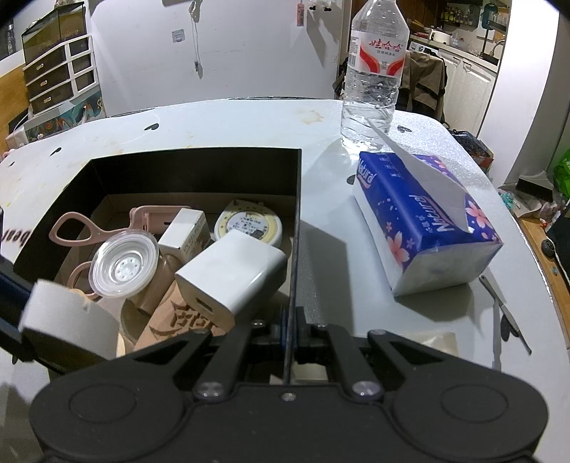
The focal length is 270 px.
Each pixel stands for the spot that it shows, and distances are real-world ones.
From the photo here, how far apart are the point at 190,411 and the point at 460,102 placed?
220.5 cm

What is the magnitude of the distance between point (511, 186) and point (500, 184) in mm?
77

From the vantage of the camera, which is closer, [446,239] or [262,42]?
[446,239]

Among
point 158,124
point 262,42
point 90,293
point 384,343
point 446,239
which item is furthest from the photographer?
point 262,42

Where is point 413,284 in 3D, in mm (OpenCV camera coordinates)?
(86, 26, 169)

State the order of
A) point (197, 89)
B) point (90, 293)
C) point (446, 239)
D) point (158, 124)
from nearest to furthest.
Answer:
point (446, 239), point (90, 293), point (158, 124), point (197, 89)

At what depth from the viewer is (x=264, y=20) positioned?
0.730m

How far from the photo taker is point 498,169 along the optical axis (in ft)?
3.824

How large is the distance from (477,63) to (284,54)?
1.412 m

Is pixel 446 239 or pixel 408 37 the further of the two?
pixel 408 37

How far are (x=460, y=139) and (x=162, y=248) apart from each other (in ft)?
5.427

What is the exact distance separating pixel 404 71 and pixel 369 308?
100.4cm

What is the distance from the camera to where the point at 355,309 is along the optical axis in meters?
0.175

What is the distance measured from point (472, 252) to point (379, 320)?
0.081 metres

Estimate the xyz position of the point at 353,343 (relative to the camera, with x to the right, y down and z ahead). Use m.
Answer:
(0.020, 0.031, 0.080)

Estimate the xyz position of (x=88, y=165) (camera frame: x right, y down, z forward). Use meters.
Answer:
(-0.182, -0.073, 0.180)

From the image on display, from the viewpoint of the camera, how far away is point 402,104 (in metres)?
0.867

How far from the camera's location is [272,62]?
0.874m

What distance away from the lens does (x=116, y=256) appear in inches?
6.24

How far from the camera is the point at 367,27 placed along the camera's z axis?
0.197 m

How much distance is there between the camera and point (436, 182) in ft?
0.450

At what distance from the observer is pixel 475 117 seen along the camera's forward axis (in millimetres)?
1314

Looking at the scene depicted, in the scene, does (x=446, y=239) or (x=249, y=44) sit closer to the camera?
(x=446, y=239)
